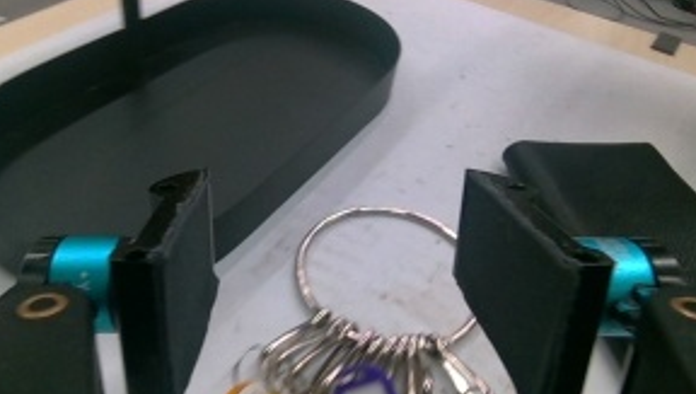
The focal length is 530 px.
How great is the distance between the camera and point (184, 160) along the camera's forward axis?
281mm

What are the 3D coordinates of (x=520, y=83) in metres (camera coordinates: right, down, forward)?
(0.125, -0.083, 0.402)

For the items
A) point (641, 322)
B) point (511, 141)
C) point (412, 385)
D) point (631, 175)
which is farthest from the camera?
point (511, 141)

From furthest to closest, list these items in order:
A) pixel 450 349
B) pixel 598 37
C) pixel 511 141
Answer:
pixel 598 37, pixel 511 141, pixel 450 349

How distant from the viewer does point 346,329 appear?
0.218m

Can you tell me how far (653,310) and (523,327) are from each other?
0.021 meters

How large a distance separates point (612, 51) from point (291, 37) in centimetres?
27.3

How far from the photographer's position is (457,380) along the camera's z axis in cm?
21.5

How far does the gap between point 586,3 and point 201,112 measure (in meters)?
2.367

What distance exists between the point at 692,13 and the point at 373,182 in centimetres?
262.7

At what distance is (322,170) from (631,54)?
0.322m

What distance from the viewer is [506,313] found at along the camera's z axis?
9.5 cm

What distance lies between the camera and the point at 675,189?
30.3 cm

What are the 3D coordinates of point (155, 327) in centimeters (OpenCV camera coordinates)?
(-2.8, 1.9, 7.2)

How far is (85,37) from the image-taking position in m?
0.380

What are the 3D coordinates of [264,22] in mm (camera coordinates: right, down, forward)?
(-66, -136, 408)

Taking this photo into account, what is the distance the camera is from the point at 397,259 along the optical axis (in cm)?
25.6

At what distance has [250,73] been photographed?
356mm

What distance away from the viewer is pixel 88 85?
30.5 cm

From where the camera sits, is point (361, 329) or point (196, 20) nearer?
point (361, 329)

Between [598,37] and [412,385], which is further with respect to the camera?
[598,37]

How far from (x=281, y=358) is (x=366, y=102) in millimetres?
165

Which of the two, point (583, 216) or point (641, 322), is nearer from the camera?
point (641, 322)
